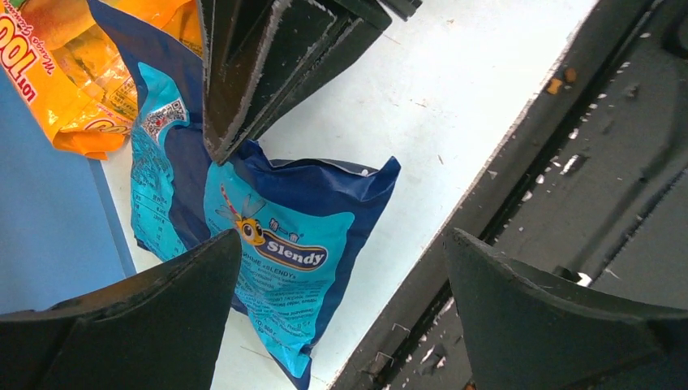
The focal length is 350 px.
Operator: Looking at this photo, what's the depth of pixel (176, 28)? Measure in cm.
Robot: 23.5 centimetres
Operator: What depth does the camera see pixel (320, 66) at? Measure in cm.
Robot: 13.0 centimetres
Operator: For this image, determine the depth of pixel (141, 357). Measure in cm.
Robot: 7.8 centimetres
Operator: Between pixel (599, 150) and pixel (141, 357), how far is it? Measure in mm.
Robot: 247 millimetres
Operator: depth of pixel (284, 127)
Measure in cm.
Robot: 26.7 centimetres
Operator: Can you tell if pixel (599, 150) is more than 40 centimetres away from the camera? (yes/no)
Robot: no
